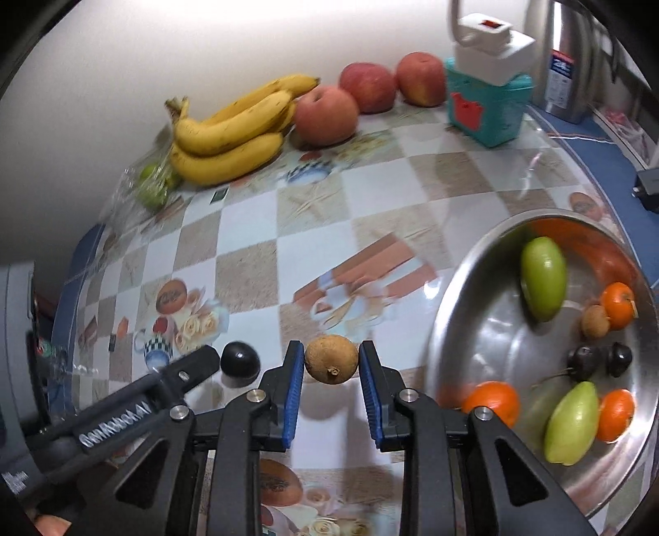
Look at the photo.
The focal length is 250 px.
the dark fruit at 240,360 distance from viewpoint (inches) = 6.3
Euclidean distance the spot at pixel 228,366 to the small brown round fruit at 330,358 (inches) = 3.5
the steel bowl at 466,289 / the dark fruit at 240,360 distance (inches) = 5.9
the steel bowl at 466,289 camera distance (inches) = 5.1
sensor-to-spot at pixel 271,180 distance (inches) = 9.9
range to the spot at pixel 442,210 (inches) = 7.2
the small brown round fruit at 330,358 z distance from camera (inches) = 4.5
